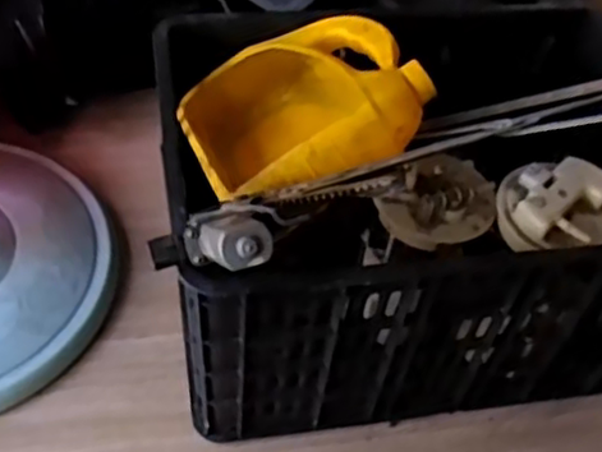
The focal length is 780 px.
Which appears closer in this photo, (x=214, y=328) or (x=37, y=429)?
(x=214, y=328)

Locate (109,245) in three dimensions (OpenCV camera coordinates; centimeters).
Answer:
(-22.6, 2.4, 92.8)

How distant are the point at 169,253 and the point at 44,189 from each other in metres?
0.450

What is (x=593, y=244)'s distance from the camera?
0.677 meters

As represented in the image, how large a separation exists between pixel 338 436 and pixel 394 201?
265mm

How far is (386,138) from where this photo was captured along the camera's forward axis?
714 mm

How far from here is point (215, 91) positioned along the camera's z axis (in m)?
0.844

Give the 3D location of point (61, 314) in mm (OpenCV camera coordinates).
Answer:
(-261, 97, 858)

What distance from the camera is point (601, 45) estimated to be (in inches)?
33.97

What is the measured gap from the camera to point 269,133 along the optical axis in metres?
0.865

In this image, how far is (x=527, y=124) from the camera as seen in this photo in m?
0.719

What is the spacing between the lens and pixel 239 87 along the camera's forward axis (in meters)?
0.849

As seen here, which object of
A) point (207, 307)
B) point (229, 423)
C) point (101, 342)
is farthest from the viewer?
point (101, 342)

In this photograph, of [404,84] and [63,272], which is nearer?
[404,84]

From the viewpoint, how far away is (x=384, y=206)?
0.745 m

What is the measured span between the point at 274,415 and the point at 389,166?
0.957ft

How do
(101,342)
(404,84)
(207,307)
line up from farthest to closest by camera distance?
(101,342) > (404,84) > (207,307)

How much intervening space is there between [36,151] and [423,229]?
1.899ft

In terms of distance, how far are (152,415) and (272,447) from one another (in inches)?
5.12

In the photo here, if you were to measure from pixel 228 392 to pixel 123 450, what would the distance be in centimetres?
14.0

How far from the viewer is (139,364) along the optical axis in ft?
2.822

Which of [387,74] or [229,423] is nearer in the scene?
[387,74]

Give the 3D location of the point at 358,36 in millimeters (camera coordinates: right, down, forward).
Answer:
(57, -187, 782)
